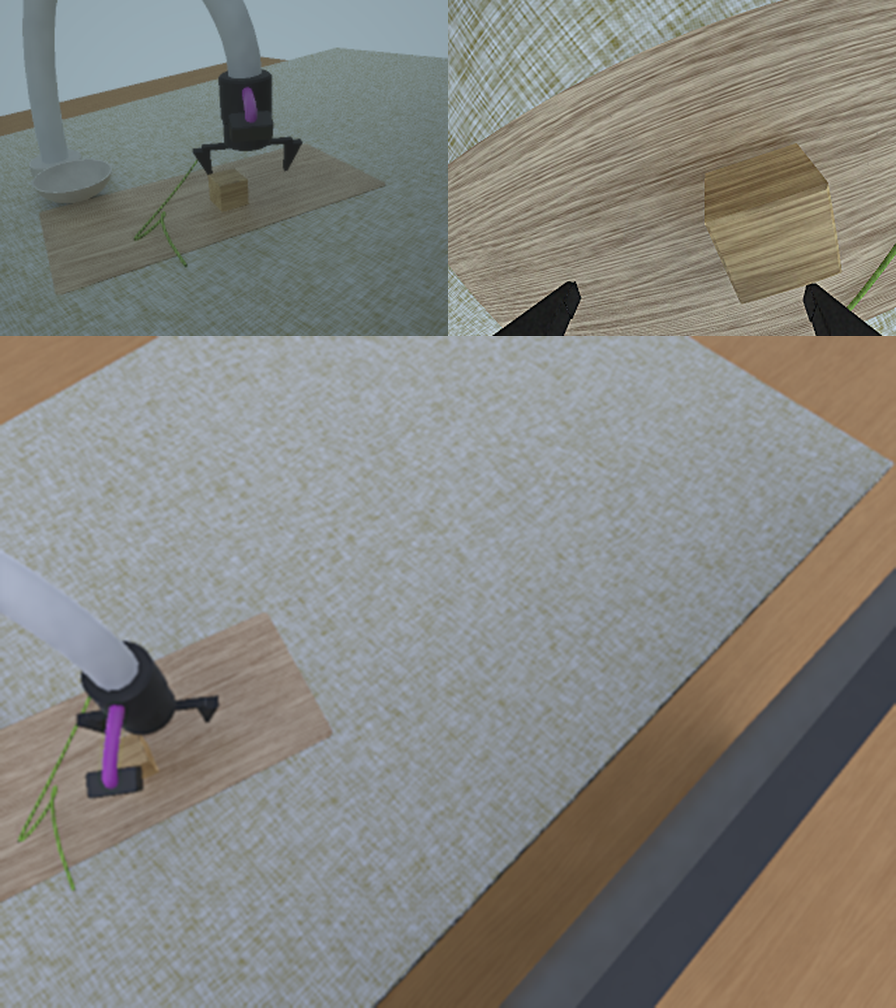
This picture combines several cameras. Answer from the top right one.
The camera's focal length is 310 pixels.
Could you check which is nearer to the camera, pixel [881, 162] or the block @ [771, 223]?
the block @ [771, 223]
which one closer to camera, pixel [590, 4] or pixel [673, 323]?
pixel [590, 4]
Is distance camera to pixel [605, 63] smaller than 30 centimetres?
yes
what is distance between the block @ [771, 223] and pixel [605, 63]
In cm, please. A rough figure will do. Spell it out.
nine centimetres
Is it pixel [613, 194] or pixel [566, 16] that's farther from the camera?
pixel [613, 194]
Depth reading at pixel [866, 76]? In cm, please. A rough figure will do. Spell it out.
eleven centimetres
